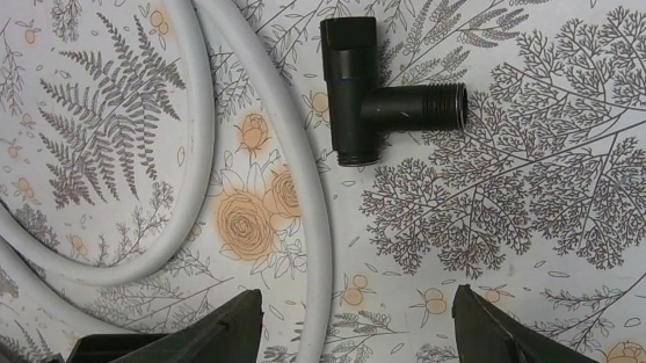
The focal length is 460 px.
Q: Tell me whether the jaws would still fall short of the black fitting once pushed 20 centimeters along their axis.
A: nope
Q: am I lined up on the black fitting to within 2.3 centimeters
A: yep
